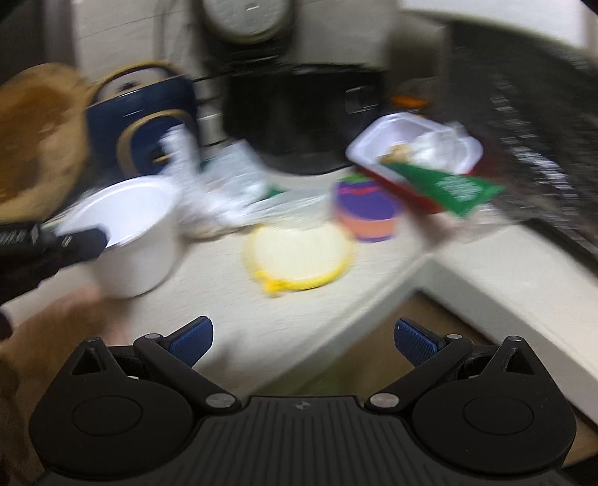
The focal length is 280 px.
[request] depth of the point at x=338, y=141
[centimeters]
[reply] 38.7
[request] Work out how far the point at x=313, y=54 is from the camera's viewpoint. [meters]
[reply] 0.578
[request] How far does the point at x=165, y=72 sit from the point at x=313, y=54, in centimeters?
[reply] 39.9
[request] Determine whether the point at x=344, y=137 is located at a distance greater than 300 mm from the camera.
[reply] yes
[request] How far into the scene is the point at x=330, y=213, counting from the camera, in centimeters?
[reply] 30.0
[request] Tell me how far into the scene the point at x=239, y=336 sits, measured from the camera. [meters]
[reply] 0.211
